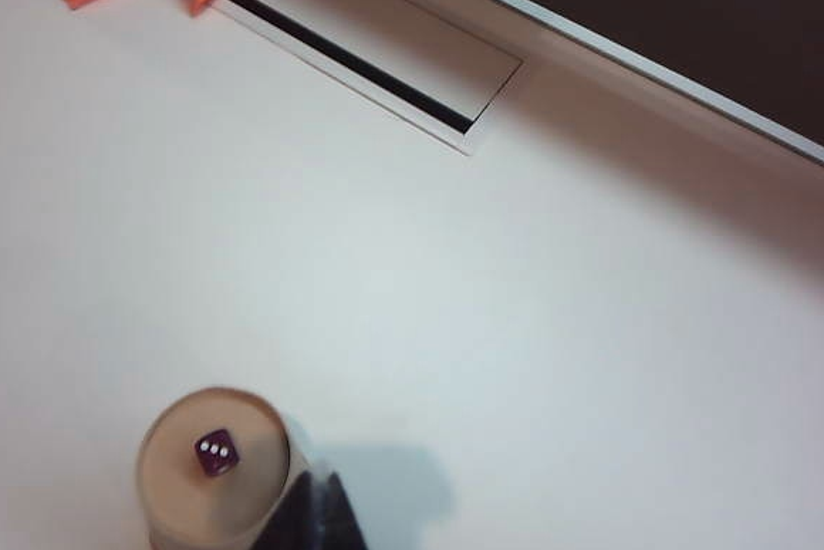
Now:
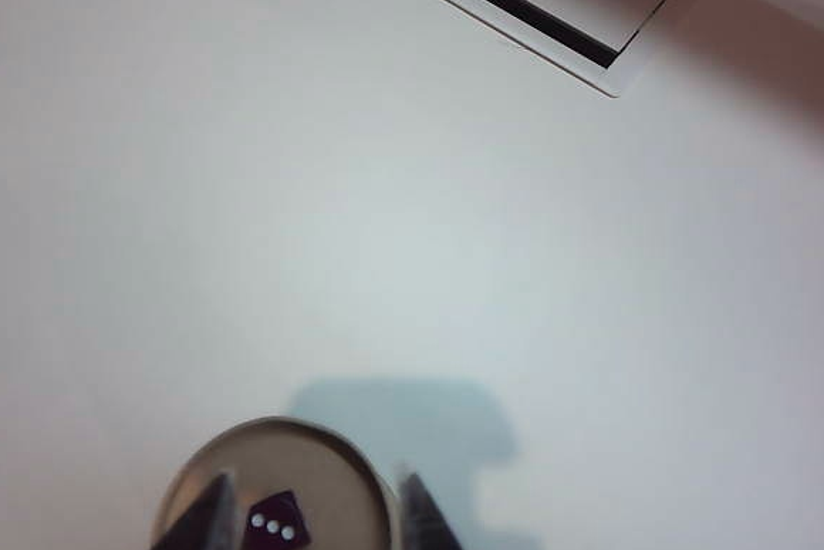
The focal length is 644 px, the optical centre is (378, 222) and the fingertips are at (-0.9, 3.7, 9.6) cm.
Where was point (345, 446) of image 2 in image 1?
[263, 404]
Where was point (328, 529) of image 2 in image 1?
[251, 454]
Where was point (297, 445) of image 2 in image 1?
[231, 403]
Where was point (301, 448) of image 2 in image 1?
[234, 405]
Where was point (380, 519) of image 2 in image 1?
[284, 448]
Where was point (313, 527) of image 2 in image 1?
[240, 452]
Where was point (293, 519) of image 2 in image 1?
[227, 445]
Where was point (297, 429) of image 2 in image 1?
[232, 394]
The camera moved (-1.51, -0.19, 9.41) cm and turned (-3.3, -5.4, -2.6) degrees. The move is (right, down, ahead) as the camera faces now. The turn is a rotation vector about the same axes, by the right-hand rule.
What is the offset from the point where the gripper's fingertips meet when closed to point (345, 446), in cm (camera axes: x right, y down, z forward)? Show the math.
In image 1: (263, 404)
Lens distortion: small
Without the rotation = (263, 404) rotated by (3.3, 5.4, 2.6) degrees = (319, 359)
Disparity in y = 359 − 446 = -87 px
Pixels from centre = 359 − 222 = 137 px
Depth = (focal length × move down − pixels from centre × move ahead) / disparity = (644 × (-0.19) − 137 × 9.41) / (-87) = (-122.36 − 1289.17) / (-87) = -1411.53 / (-87) = 16.2 cm
Right of the camera = (x − centre x) × depth / focal length = (345 − 378) × 16.2 / 644 = -0.8 cm
Down from the camera = (y − centre y) × depth / focal length = (446 − 222) × 16.2 / 644 = 5.6 cm
Offset = (right, down, depth) − fingertips = (-0.8, 5.6, 16.2) − (-0.9, 3.7, 9.6) = (0.1, 1.9, 6.6) cm
Between the fingers? no
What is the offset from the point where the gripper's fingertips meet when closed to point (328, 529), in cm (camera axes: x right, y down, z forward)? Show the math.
In image 1: (251, 454)
Lens distortion: small
Without the rotation = (251, 454) rotated by (3.3, 5.4, 2.6) degrees = (306, 405)
Disparity in y = 405 − 529 = -124 px
Pixels from centre = 405 − 222 = 183 px
Depth = (focal length × move down − pixels from centre × move ahead) / disparity = (644 × (-0.19) − 183 × 9.41) / (-124) = (-122.36 − 1722.03) / (-124) = -1844.39 / (-124) = 14.9 cm
Right of the camera = (x − centre x) × depth / focal length = (328 − 378) × 14.9 / 644 = -1.2 cm
Down from the camera = (y − centre y) × depth / focal length = (529 − 222) × 14.9 / 644 = 7.1 cm
Offset = (right, down, depth) − fingertips = (-1.2, 7.1, 14.9) − (-0.9, 3.7, 9.6) = (-0.3, 3.4, 5.3) cm
Between the fingers? no
